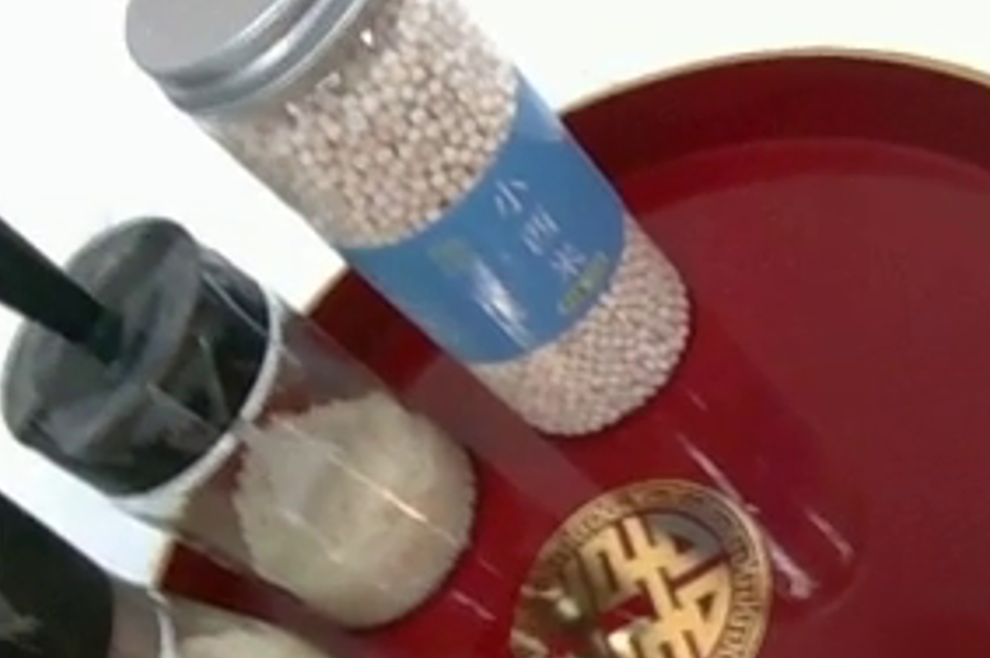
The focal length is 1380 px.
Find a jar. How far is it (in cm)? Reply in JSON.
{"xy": [295, 22], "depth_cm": 25.4}
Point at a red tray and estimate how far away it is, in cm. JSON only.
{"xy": [981, 372], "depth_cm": 31.9}
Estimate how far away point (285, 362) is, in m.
0.320
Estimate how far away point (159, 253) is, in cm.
30.8
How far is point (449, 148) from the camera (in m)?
0.286
